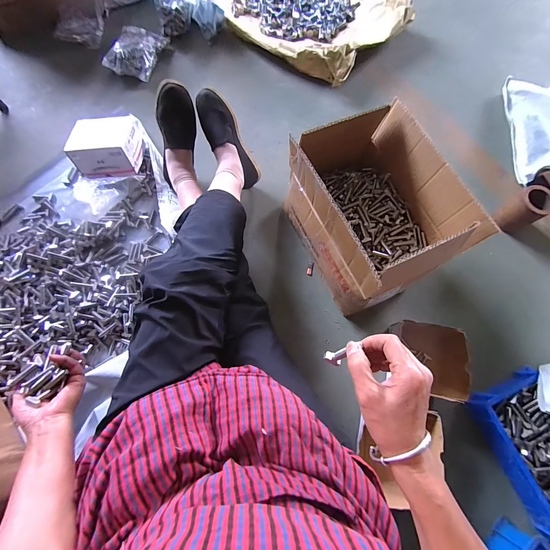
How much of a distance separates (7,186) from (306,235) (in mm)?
909

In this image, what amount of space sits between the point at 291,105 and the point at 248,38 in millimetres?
318

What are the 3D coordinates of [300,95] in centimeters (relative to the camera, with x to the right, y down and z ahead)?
(8.3, -57.9, 90.9)

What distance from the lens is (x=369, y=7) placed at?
101.4 centimetres

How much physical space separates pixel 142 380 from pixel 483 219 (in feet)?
1.98

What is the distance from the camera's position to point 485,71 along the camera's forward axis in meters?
0.98

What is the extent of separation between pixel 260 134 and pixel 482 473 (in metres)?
1.02

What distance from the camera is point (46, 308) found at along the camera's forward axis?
25.65 inches

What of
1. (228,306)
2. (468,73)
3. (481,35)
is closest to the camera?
(228,306)

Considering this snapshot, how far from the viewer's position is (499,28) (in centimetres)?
109.3

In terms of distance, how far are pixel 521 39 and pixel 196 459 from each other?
1700mm

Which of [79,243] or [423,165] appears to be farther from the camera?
[79,243]

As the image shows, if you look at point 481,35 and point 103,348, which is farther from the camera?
point 481,35

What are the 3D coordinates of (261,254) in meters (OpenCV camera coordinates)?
(-0.037, -0.054, 0.755)

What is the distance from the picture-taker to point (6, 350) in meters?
0.62

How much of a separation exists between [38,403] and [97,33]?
3.996ft

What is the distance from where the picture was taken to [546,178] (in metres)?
0.81

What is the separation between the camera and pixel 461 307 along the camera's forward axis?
74.1 centimetres

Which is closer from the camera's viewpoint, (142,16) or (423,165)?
(423,165)

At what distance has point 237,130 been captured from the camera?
0.71 meters

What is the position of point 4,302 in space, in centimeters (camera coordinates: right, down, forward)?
(-63.2, 6.4, 65.8)

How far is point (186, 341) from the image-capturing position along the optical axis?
15.39 inches

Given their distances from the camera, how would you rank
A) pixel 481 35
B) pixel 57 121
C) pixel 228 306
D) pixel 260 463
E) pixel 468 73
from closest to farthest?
pixel 260 463 < pixel 228 306 < pixel 57 121 < pixel 468 73 < pixel 481 35
